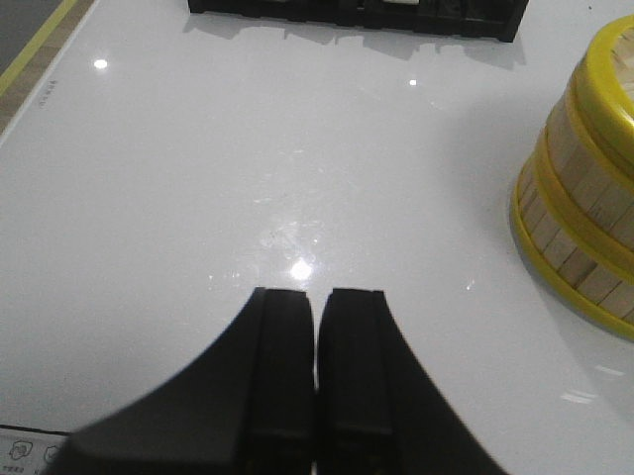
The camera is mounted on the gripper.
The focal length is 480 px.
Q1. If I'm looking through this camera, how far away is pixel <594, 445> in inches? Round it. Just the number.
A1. 13

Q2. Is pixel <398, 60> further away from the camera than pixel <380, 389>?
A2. Yes

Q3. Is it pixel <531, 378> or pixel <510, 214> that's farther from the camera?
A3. pixel <510, 214>

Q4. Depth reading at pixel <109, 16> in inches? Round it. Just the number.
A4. 24

